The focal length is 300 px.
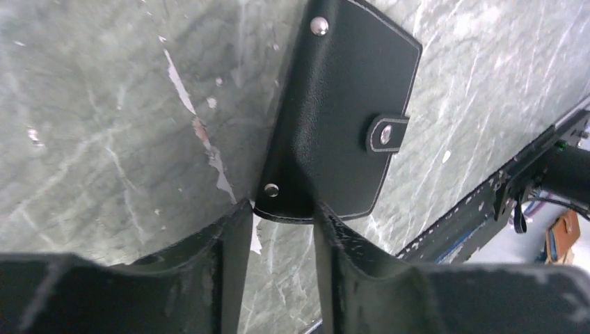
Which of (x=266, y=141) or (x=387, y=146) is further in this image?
(x=387, y=146)

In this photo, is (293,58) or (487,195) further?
(487,195)

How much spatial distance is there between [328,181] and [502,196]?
11.27 inches

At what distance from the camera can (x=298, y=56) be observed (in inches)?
5.12

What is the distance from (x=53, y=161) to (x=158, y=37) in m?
0.055

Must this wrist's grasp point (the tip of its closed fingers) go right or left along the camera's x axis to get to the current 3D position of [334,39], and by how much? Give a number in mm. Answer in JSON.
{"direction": "right", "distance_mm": 24}

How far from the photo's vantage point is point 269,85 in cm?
13.3

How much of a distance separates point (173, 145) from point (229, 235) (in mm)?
47

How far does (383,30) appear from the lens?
144 mm

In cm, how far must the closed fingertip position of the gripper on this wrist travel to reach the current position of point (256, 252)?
4.0

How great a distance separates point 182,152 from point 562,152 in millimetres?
435

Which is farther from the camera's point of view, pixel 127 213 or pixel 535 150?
pixel 535 150

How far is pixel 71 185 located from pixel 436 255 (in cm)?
33.1

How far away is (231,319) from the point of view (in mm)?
102

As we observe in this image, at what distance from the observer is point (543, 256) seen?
0.637m

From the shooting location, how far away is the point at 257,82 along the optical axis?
129 mm

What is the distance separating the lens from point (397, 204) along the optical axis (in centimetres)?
23.5

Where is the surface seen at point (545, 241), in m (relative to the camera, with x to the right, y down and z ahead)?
(0.531, 0.152, 0.627)

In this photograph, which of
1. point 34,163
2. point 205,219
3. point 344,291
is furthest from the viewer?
point 205,219

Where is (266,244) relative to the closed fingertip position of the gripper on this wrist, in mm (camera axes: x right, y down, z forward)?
(-10, 26, 24)

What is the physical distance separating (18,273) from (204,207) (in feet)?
0.354

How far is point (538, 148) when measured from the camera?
35.8 centimetres

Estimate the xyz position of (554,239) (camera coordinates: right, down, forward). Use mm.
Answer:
(509, 138, 580)

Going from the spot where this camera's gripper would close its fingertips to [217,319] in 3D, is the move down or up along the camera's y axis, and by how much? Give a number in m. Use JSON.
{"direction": "down", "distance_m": 0.025}

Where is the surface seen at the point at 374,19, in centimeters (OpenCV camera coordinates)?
(3.7, -6.9, 13.9)

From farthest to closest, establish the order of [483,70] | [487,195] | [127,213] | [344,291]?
[487,195] → [483,70] → [127,213] → [344,291]

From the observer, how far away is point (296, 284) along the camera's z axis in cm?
20.6
